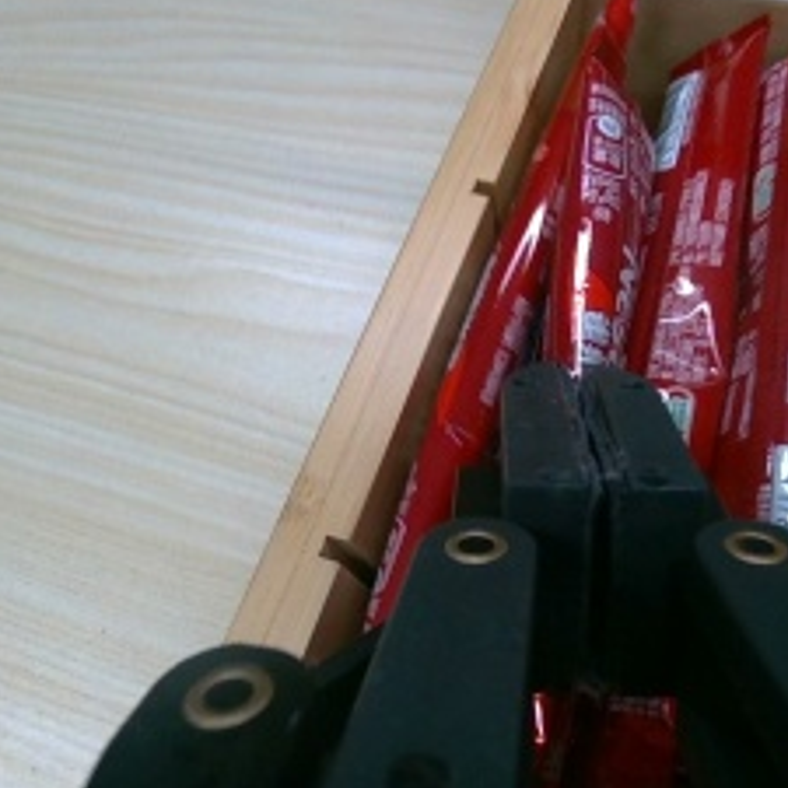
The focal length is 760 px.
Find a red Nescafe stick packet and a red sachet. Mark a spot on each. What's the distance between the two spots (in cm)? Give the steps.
Red Nescafe stick packet: pixel (681, 344), depth ≈ 12.6 cm
Red sachet: pixel (782, 478), depth ≈ 10.7 cm
Difference across the image ≈ 2.2 cm
Depth difference = 12.6 - 10.7 = 1.9 cm
Total distance = √(difference across the image² + depth difference²) = √(2.2² + 1.9²) = 2.9 cm
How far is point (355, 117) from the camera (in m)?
0.259
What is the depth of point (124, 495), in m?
0.200
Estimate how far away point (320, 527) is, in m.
0.113
